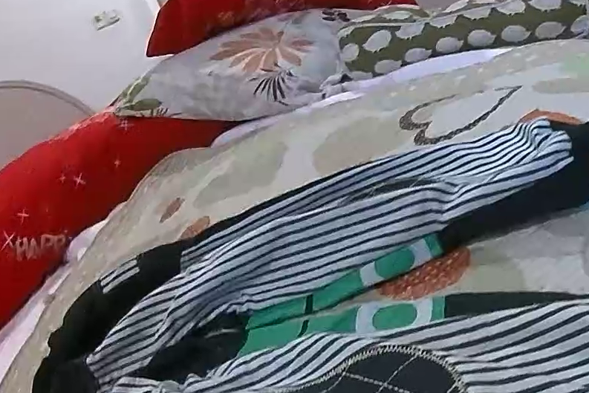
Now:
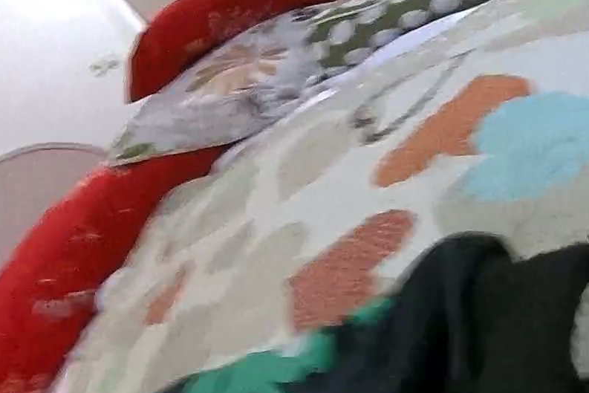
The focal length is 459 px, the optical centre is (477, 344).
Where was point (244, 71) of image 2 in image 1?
[272, 54]
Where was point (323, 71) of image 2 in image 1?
[346, 73]
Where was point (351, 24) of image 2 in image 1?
[390, 35]
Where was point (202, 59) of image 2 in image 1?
[228, 32]
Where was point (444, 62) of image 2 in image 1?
[493, 91]
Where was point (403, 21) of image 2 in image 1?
[438, 44]
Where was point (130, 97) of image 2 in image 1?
[150, 51]
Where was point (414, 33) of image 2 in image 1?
[445, 58]
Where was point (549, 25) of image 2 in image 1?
out of view
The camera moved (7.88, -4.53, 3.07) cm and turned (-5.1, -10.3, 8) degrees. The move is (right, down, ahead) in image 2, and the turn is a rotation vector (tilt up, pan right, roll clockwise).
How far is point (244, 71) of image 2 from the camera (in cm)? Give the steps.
Match in image 1: (272, 54)
Lens distortion: too large to triangulate
Depth by eye ≈ 59.9 cm
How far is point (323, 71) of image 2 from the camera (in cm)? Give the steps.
Match in image 1: (346, 73)
Lens distortion: too large to triangulate
Depth by eye ≈ 58.5 cm
